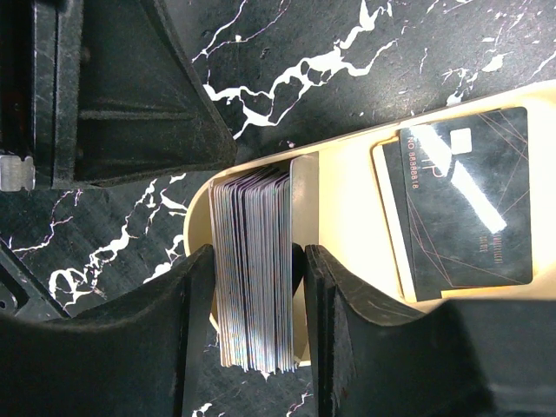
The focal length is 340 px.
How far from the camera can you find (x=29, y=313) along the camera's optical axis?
26.1cm

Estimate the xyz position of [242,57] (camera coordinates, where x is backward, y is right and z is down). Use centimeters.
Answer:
(-17.8, -1.9, -8.0)

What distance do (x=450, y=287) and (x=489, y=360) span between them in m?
0.158

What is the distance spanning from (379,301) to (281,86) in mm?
130

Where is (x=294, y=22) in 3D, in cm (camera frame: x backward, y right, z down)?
(-16.8, 0.8, -9.4)

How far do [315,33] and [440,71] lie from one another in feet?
0.204

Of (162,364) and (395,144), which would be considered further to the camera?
(395,144)

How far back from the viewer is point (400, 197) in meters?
0.169

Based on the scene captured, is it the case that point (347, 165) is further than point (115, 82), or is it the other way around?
point (347, 165)

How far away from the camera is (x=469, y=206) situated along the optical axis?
16.2 cm

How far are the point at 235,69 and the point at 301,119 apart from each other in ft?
0.142

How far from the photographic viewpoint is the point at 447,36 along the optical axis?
156mm

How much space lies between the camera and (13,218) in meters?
0.239

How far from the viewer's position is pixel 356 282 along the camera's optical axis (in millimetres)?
98

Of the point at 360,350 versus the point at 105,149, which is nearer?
the point at 360,350

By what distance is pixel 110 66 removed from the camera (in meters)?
0.105

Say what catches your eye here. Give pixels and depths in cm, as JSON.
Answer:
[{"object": "black card", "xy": [465, 200], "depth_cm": 16.2}, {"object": "wooden tray", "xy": [347, 226], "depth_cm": 18.2}]

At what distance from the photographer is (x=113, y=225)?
0.222m
